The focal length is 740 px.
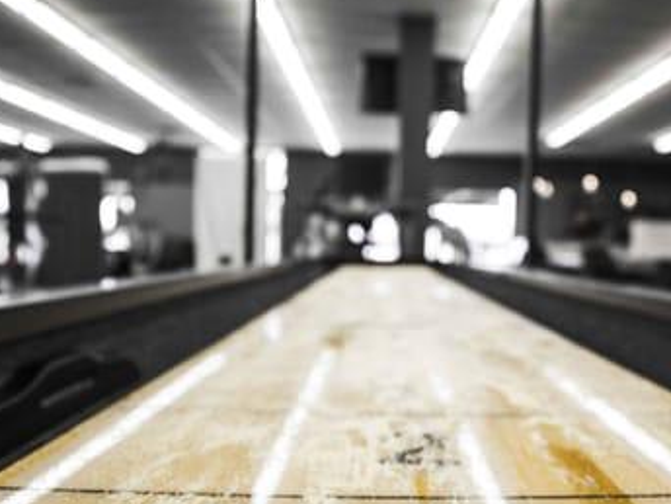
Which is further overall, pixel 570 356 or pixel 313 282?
pixel 313 282

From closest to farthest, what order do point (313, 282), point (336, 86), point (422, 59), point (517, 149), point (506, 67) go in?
point (313, 282), point (422, 59), point (506, 67), point (336, 86), point (517, 149)

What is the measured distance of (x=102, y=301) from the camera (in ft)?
5.76

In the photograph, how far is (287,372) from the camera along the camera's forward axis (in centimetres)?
189

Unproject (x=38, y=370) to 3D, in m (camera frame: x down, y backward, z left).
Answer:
(0.21, -1.35, 0.51)

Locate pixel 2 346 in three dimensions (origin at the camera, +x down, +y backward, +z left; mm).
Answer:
(162, -1319, 559)

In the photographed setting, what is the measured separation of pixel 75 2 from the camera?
8.32 m

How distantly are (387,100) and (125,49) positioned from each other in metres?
3.58

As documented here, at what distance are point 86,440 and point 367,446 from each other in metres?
0.46

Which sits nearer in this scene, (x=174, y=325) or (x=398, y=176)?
(x=174, y=325)

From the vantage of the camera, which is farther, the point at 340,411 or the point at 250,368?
the point at 250,368

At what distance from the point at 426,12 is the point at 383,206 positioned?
2.20 m

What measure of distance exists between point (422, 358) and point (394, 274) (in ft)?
13.7

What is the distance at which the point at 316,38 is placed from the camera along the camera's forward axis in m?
9.34

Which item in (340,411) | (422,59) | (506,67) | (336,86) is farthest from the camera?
(336,86)

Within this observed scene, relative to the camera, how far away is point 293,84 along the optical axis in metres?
12.0

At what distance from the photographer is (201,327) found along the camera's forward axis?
233 cm

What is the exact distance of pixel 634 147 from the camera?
16.5m

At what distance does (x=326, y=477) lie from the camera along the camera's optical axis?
106cm

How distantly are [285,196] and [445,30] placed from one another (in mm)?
2863

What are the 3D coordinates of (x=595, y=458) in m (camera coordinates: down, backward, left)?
(0.33, -1.13, -0.41)

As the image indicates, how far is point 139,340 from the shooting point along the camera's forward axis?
1.86 m

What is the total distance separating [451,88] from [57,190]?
4895 millimetres
